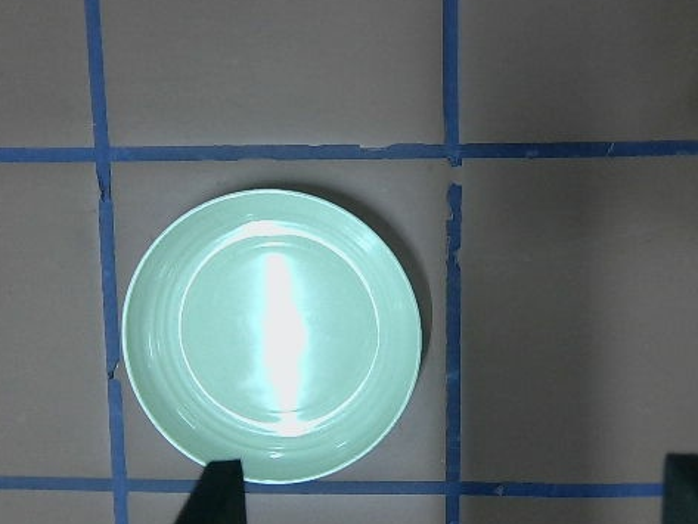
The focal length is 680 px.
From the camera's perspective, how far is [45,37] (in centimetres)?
47.9

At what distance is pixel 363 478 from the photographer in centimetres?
51.0

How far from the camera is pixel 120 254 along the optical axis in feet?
1.641

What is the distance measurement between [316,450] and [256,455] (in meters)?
0.044

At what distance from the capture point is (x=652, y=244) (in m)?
0.459

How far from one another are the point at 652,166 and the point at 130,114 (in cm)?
36.2

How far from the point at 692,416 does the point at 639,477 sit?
0.058 metres

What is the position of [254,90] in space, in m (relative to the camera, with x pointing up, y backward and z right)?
(0.118, -0.470, -0.065)

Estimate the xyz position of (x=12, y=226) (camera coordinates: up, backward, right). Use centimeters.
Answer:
(2.6, -50.5, -24.0)

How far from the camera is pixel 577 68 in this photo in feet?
1.455

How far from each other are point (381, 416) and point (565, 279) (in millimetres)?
162

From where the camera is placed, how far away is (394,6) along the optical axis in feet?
1.475

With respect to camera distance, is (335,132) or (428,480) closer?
(335,132)

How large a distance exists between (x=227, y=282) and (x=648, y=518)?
0.349m

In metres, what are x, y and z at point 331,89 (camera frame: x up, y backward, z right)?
(0.118, -0.464, -0.012)

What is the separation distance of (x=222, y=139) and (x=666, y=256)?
319 mm

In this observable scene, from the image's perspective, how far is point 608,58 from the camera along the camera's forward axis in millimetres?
440

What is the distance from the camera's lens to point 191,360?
504 millimetres

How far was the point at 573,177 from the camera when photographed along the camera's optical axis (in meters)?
0.457

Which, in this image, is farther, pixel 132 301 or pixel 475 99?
pixel 132 301

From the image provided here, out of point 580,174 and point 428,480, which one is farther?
point 428,480
